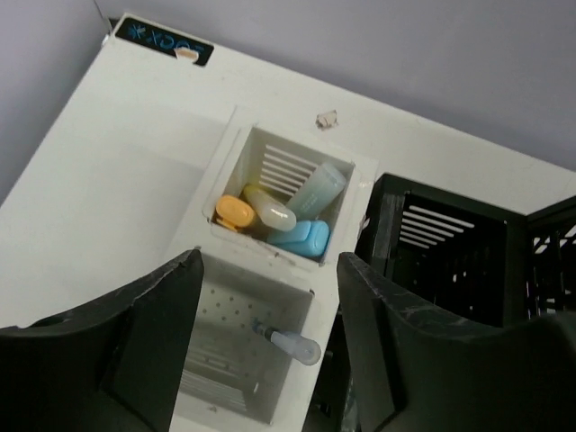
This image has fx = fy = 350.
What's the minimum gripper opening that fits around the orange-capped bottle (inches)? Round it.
1 inch
